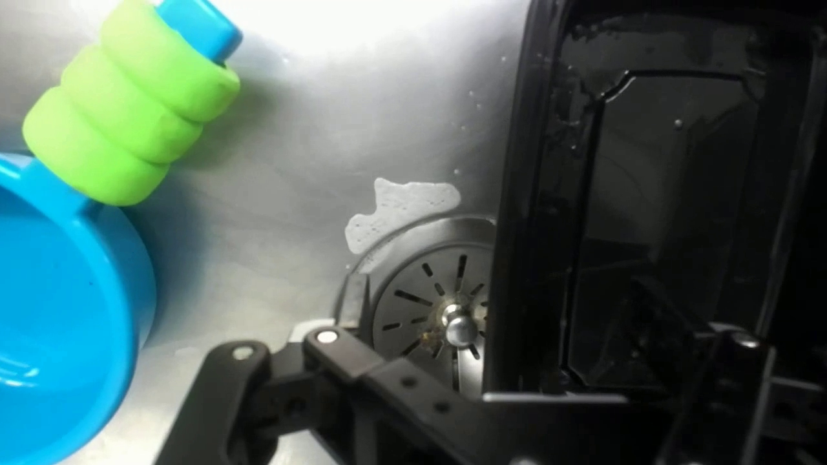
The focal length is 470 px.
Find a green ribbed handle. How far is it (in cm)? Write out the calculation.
Pixel: (129, 106)
Endpoints: (66, 183), (185, 41)
Size in the image = sqrt((185 - 66)**2 + (183 - 41)**2) = 185 px
Physical size ~ 5.1 cm
Depth = focal length * physical size / size in the image = 470 * 5.1 / 185 = 13.0 cm
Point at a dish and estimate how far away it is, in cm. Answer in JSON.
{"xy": [672, 161], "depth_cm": 18.4}
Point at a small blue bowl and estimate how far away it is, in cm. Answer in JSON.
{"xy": [58, 290], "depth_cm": 18.9}
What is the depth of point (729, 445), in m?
0.073
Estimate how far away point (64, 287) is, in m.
0.188
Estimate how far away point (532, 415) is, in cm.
8.8
